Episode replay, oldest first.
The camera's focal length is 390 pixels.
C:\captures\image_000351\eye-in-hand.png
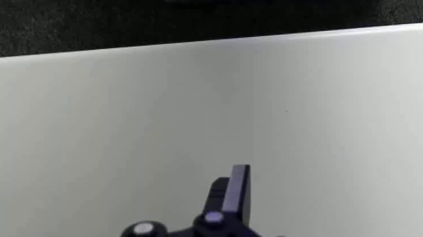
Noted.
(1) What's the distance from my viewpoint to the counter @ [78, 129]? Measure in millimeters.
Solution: ~290 mm
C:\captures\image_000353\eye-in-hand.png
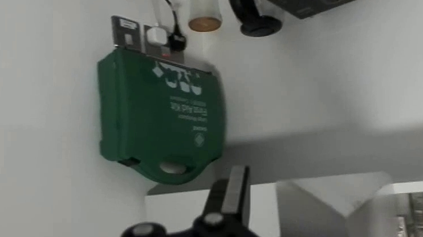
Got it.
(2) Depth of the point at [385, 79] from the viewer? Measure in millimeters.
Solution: ~897 mm
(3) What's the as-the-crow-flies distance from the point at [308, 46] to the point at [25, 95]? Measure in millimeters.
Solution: ~676 mm
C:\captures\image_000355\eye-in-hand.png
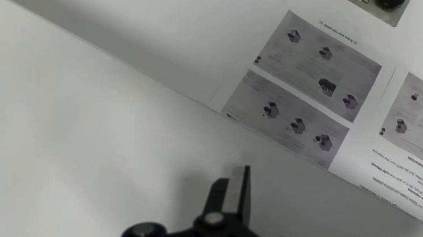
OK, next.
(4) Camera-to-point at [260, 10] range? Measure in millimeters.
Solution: ~603 mm
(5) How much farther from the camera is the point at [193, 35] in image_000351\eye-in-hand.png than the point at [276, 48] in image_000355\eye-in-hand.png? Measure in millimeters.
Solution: 481 mm
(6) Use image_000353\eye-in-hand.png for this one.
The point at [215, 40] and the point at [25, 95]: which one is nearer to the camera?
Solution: the point at [25, 95]
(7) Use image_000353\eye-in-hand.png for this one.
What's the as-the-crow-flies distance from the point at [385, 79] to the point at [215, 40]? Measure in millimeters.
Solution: ~568 mm
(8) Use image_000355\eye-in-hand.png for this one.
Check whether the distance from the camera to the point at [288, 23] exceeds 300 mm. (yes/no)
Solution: yes
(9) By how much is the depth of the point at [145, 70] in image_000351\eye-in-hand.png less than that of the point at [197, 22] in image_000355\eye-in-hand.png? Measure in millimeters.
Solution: 308 mm
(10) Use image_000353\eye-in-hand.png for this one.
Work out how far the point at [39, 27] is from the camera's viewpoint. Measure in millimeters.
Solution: ~899 mm
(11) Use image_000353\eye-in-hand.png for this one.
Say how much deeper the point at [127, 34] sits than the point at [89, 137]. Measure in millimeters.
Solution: ~152 mm
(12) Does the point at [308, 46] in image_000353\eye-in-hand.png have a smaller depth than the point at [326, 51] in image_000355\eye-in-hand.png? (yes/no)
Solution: no
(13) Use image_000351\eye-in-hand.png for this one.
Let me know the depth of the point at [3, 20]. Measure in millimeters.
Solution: ~1124 mm
